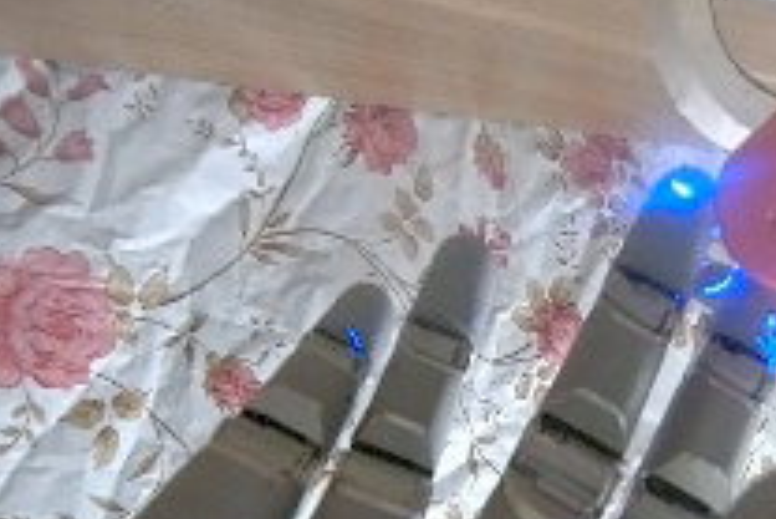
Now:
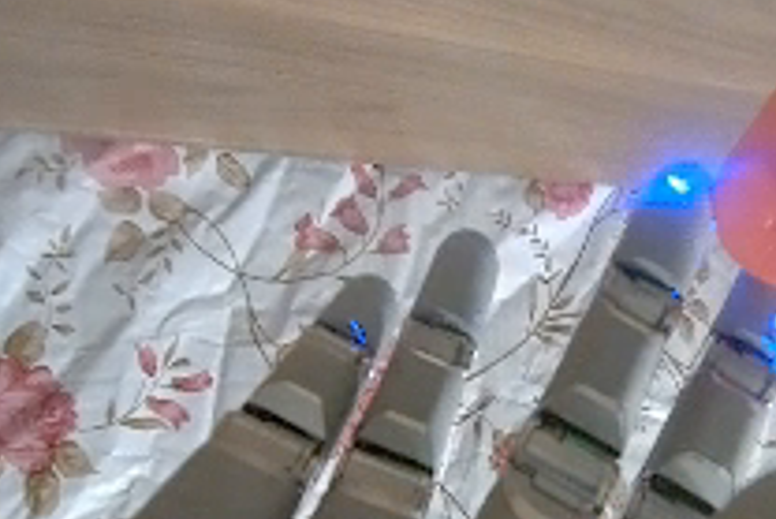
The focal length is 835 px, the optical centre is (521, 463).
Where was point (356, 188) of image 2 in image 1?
[24, 86]
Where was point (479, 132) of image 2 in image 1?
[158, 30]
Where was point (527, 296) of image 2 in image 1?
[237, 212]
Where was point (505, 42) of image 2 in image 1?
out of view
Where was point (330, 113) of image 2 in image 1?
out of view
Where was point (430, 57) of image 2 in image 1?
out of view
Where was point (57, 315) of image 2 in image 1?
out of view
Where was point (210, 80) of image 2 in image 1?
out of view
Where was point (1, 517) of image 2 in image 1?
out of view
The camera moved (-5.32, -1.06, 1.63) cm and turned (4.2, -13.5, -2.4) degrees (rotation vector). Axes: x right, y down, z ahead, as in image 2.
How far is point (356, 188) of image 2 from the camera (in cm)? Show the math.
Match in image 1: (24, 86)
Lens distortion: small, but non-square pixels can throw off triangulation
Depth ≈ 54.4 cm
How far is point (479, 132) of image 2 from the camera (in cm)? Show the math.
Match in image 1: (158, 30)
Lens distortion: small, but non-square pixels can throw off triangulation
Depth ≈ 50.3 cm
